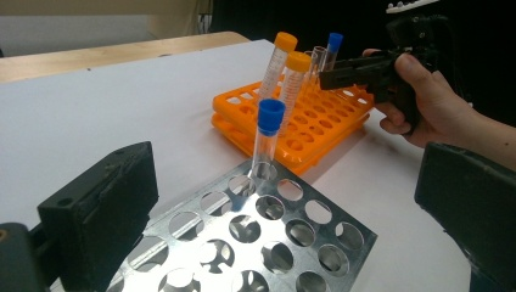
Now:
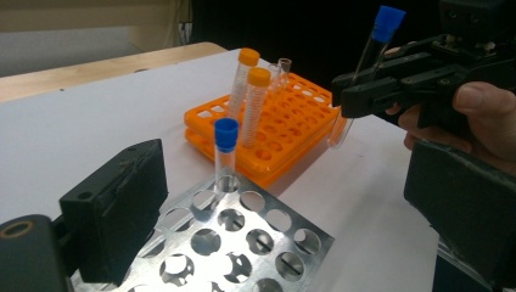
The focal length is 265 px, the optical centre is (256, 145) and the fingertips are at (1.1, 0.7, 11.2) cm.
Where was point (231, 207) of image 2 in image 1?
[269, 194]
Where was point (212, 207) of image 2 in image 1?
[248, 193]
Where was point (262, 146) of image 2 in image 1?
[293, 136]
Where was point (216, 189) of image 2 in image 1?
[252, 175]
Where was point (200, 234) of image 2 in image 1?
[236, 220]
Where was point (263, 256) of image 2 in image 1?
[304, 248]
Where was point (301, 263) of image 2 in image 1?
[344, 258]
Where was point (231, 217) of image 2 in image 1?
[269, 204]
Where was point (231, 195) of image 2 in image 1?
[268, 182]
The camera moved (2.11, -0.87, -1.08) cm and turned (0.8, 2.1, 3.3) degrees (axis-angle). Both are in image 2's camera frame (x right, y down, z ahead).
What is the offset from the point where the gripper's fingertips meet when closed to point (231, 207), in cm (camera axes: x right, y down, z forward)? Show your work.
In image 1: (269, 194)
Lens distortion: small
Without the rotation = (269, 194) rotated by (-0.8, -2.1, -3.3) degrees = (262, 197)
Shift in x = 262 − 231 = 31 px
Pixels from centre = 262 − 256 = 6 px
Depth = (focal length × move right − pixels from centre × move ahead) / shift = (265 × 2.11 − 6 × (-1.08)) / 31 = (559.15 − (-6.48)) / 31 = 565.63 / 31 = 18.2 cm
Right of the camera = (x − centre x) × depth / focal length = (231 − 256) × 18.2 / 265 = -1.7 cm
Down from the camera = (y − centre y) × depth / focal length = (207 − 145) × 18.2 / 265 = 4.3 cm
Offset = (right, down, depth) − fingertips = (-1.7, 4.3, 18.2) − (1.1, 0.7, 11.2) = (-2.8, 3.6, 7.0) cm
Would the fingertips close on that exact spot? no
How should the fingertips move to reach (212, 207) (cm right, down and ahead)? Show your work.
In image 1: (248, 193)
Lens distortion: small
Without the rotation = (248, 193) rotated by (-0.8, -2.1, -3.3) degrees = (241, 198)
Shift in x = 241 − 212 = 29 px
Pixels from centre = 241 − 256 = -15 px
Depth = (focal length × move right − pixels from centre × move ahead) / shift = (265 × 2.11 − (-15) × (-1.08)) / 29 = (559.15 − 16.2) / 29 = 542.95 / 29 = 18.7 cm
Right of the camera = (x − centre x) × depth / focal length = (212 − 256) × 18.7 / 265 = -3.1 cm
Down from the camera = (y − centre y) × depth / focal length = (207 − 145) × 18.7 / 265 = 4.4 cm
Offset = (right, down, depth) − fingertips = (-3.1, 4.4, 18.7) − (1.1, 0.7, 11.2) = (-4.2, 3.7, 7.5) cm
Would the fingertips close on that exact spot? no
